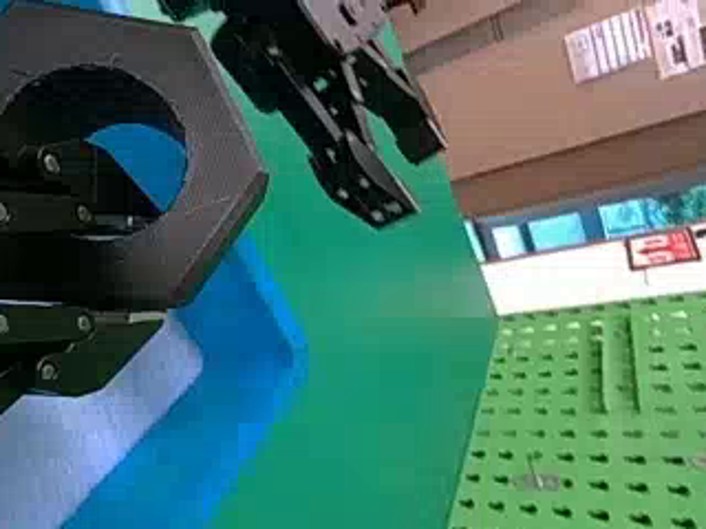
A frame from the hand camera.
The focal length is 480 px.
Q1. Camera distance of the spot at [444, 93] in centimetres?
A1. 254.1 centimetres

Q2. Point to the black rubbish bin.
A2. I'd need a view that shows the black rubbish bin, and this one doesn't.

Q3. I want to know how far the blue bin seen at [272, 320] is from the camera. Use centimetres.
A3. 36.6 centimetres

